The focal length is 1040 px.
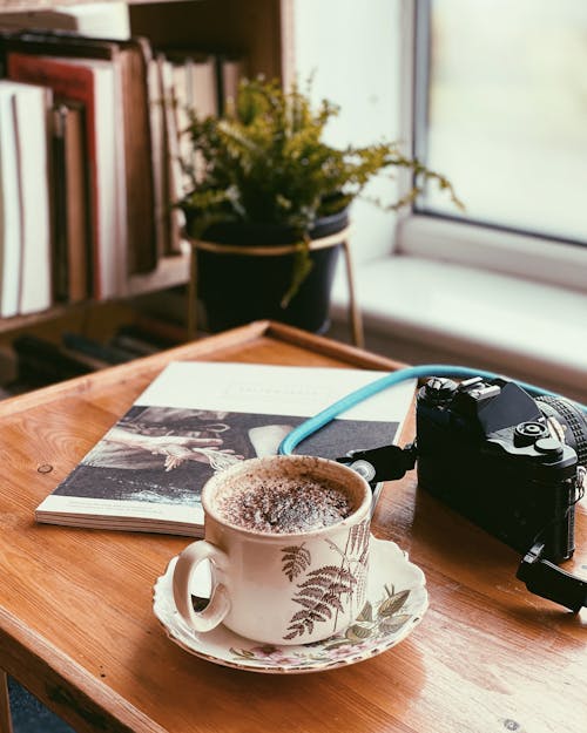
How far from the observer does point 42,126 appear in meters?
1.37

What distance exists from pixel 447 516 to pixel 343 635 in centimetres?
19

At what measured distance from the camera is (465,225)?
1829 millimetres

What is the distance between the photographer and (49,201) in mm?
1425

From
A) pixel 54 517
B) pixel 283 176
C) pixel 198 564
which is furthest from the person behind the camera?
pixel 283 176

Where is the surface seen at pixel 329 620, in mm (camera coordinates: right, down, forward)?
(22, 155, 633)

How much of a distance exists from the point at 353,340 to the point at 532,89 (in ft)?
1.68

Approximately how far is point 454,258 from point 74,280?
0.70 meters

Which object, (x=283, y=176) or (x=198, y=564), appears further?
(x=283, y=176)

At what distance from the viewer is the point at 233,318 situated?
1.42 m

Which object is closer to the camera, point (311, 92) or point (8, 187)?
point (8, 187)

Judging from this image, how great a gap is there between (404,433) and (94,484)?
277 millimetres

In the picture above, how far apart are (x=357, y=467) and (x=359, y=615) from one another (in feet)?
0.50

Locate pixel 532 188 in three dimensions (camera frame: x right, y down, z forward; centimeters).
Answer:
(40, -30, 173)

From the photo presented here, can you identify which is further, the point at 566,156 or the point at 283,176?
the point at 566,156

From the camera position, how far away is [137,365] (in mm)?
1097

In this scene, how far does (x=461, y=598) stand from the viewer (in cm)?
71

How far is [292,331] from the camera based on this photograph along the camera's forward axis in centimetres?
119

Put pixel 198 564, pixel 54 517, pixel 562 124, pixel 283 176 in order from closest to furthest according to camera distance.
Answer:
pixel 198 564 → pixel 54 517 → pixel 283 176 → pixel 562 124

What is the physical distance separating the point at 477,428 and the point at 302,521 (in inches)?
7.3

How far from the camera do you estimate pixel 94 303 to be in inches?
60.1

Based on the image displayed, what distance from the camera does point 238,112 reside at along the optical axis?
1.49 m

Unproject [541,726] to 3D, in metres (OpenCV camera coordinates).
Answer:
(0.14, 0.20, 0.58)
